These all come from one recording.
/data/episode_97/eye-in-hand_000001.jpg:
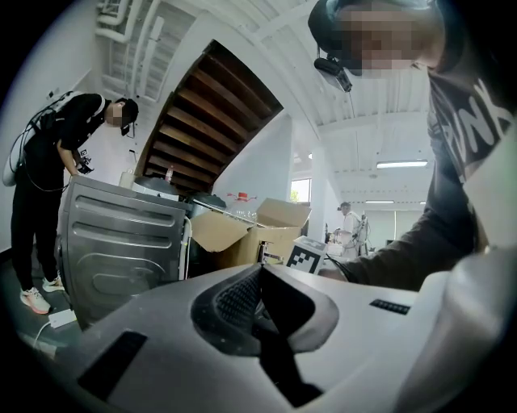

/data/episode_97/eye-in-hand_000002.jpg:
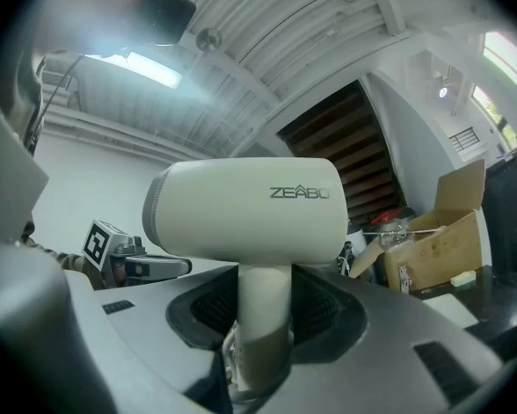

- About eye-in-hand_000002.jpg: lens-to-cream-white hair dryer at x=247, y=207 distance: 7cm
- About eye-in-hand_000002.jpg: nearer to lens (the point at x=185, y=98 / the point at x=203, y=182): The point at x=203, y=182
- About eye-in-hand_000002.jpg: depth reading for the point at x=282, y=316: 8cm
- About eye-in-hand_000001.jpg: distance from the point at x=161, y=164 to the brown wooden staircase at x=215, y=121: 113cm
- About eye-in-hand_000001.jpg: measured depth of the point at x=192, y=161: 182cm
